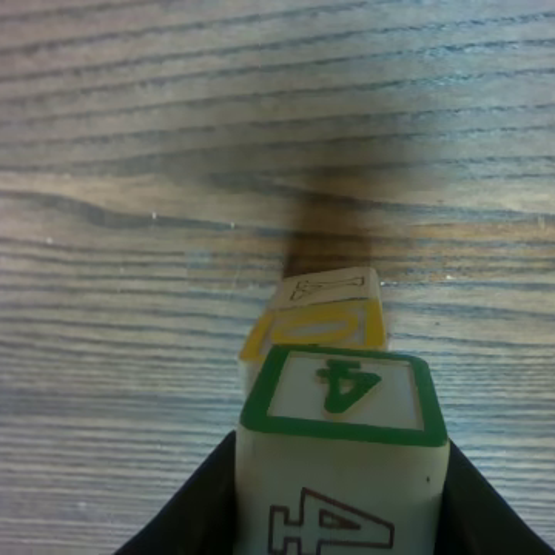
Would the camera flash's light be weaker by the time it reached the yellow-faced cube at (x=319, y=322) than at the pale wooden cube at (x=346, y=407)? Yes
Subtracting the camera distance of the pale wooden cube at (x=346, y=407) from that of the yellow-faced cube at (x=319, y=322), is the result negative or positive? Positive
